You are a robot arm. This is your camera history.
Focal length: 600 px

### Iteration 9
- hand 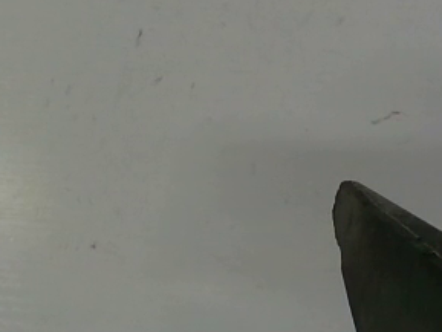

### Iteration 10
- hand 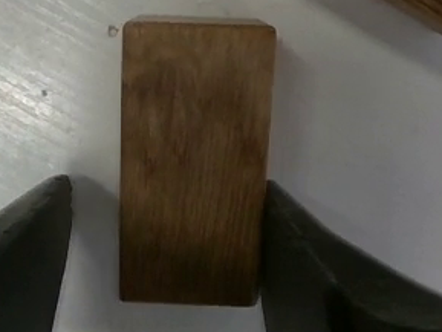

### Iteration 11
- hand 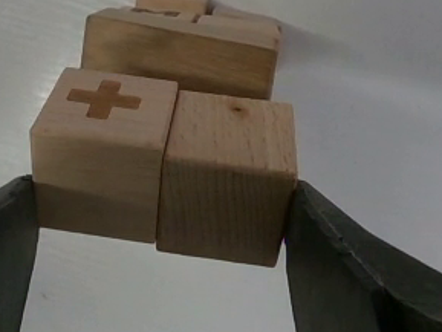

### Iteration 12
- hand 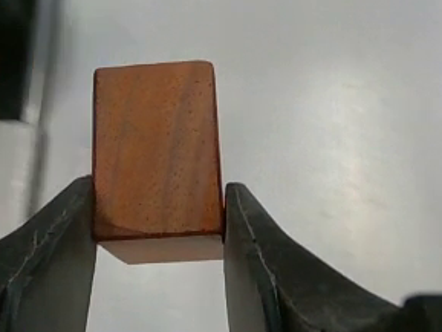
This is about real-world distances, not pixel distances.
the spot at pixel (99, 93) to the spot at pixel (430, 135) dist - 0.41 m
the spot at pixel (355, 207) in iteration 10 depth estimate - 0.16 m
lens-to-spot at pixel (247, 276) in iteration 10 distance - 0.13 m
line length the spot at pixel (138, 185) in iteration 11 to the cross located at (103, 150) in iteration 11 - 0.01 m
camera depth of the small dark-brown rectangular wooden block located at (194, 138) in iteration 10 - 0.12 m
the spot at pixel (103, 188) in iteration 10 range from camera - 0.15 m
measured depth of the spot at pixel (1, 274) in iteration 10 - 0.09 m
